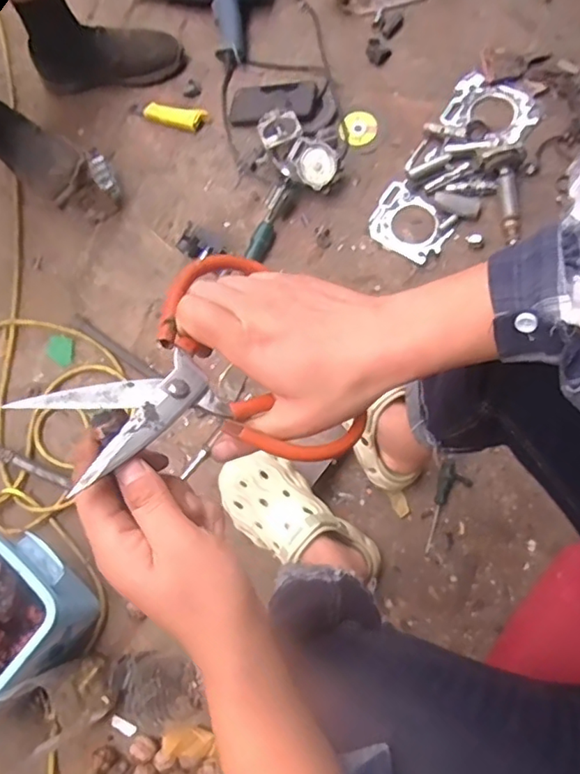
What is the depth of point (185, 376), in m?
0.314
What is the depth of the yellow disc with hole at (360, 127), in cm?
95.4
